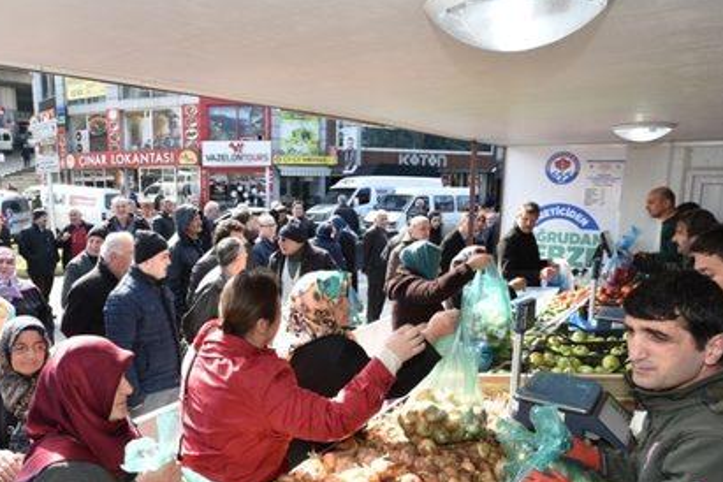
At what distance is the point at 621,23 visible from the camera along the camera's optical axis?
2.45 m

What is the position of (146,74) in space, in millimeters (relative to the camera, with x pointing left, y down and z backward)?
(1225, -944, -3339)

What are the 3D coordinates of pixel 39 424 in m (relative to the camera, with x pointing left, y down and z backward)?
(1.03, 0.59, -1.77)

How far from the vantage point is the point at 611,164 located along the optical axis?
9603mm

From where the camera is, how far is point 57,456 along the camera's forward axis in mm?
1634

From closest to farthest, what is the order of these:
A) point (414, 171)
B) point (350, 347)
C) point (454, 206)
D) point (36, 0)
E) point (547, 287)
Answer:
point (36, 0) < point (350, 347) < point (547, 287) < point (454, 206) < point (414, 171)

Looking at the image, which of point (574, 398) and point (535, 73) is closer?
point (574, 398)

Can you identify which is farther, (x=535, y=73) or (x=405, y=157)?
(x=405, y=157)

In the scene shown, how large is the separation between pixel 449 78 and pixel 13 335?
9.08ft

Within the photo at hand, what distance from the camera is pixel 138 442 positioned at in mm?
1584

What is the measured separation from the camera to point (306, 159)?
98.1ft

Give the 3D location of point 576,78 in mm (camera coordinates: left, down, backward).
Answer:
(-1201, -917, -3674)

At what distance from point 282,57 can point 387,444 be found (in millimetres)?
1900

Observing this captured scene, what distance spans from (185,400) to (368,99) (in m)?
2.87

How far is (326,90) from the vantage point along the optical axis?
407 centimetres

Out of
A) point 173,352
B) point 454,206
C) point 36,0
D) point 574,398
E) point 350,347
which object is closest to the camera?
point 36,0

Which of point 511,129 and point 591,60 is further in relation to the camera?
point 511,129

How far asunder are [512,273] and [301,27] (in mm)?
5731

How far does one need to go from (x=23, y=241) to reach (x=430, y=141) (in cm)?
3174

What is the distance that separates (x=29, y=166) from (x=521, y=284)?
4427 cm

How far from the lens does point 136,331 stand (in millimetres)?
4204

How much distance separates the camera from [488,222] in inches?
441

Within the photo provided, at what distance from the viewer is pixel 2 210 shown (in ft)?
55.4
